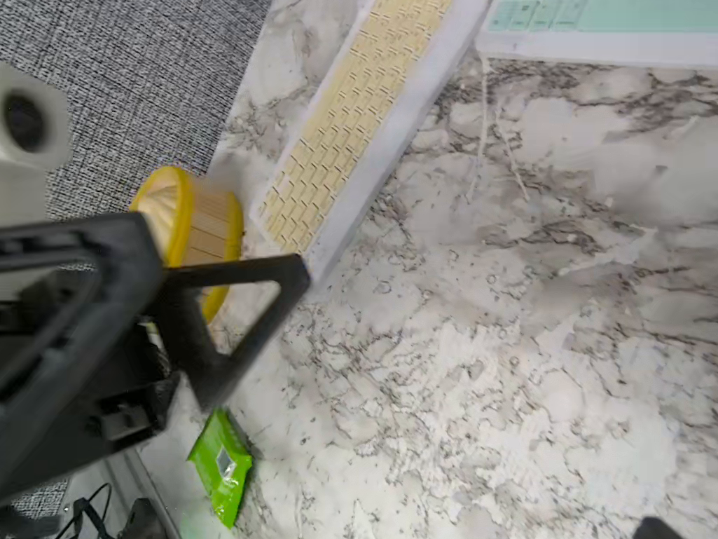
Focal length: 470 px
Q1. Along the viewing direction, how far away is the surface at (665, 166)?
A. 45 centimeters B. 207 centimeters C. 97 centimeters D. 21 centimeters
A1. D

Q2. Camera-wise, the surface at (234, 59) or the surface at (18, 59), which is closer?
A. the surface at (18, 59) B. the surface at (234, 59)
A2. A

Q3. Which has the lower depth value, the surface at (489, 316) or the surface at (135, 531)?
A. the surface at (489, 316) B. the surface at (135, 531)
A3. B

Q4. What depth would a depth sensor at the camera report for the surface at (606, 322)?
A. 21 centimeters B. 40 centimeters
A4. A

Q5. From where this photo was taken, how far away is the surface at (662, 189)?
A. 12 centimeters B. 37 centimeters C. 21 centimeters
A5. C

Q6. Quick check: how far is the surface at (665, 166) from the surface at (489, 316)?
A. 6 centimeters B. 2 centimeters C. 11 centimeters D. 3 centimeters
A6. C

